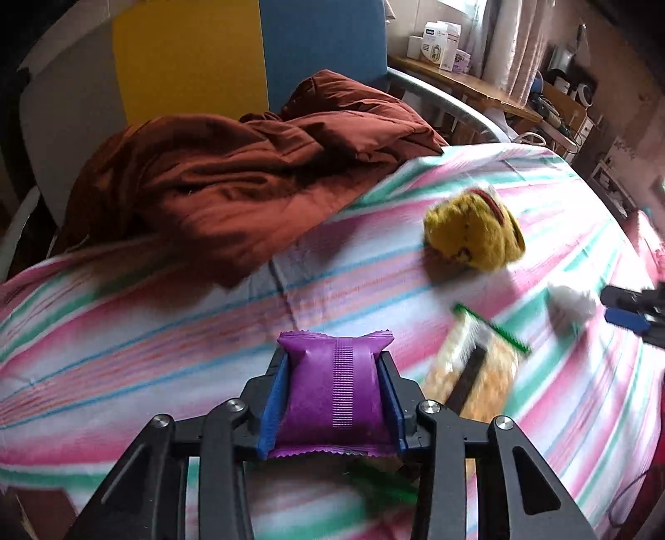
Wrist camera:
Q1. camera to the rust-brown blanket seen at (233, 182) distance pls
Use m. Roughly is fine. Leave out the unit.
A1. 0.13

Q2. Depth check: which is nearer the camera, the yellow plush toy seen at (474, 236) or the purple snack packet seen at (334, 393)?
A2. purple snack packet

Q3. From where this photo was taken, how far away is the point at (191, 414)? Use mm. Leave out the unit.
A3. 106

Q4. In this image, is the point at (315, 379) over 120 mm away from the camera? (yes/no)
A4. No.

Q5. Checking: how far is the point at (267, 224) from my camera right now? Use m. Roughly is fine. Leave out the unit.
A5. 0.13

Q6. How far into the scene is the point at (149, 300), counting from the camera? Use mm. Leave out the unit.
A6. 136

